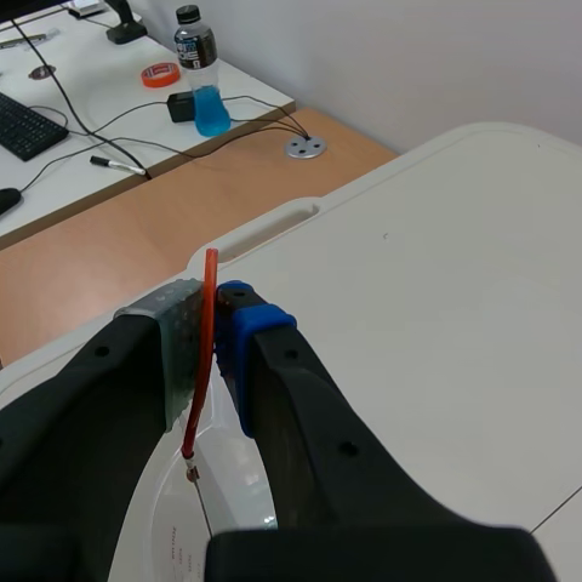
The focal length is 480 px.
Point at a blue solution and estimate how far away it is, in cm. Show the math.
Position in the image: (214, 120)
Edge pixels: (211, 86), (213, 136)
Span in the image = √((213 - 211)² + (136 - 86)²) = 50 px
True span ≈ 9.0 cm
Distance = focal length × true span / span in the image = 480 × 9.0 / 50 = 86.4 cm
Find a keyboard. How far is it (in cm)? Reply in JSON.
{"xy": [24, 132], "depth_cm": 101.6}
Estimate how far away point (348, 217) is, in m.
0.398
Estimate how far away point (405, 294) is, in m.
0.338
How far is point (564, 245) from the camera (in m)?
0.346
